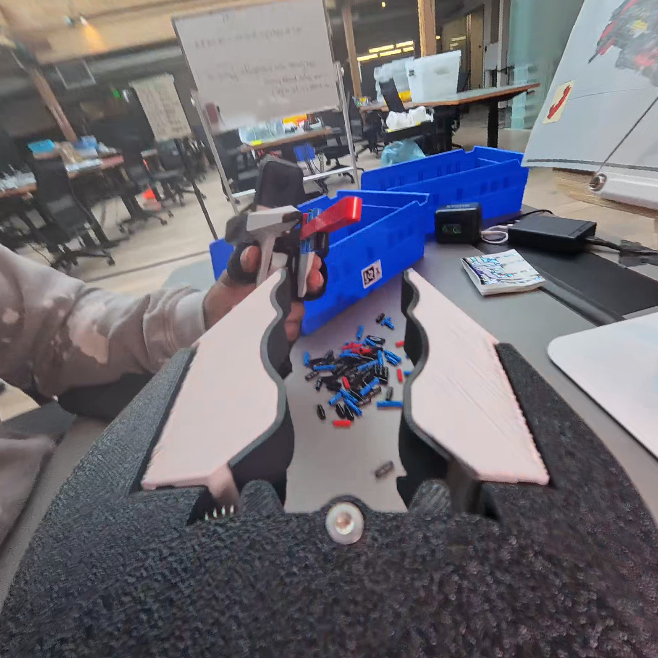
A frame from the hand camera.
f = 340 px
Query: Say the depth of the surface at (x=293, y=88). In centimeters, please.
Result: Approximately 212.1cm.
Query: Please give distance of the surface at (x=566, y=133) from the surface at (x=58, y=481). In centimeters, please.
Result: Somewhere around 54.8cm.
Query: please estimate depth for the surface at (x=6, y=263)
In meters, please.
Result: 0.378m, roughly.
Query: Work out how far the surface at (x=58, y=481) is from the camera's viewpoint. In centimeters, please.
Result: Roughly 34.1cm.
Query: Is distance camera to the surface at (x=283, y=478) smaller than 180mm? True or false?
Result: False.
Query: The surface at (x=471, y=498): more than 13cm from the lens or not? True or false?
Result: False.
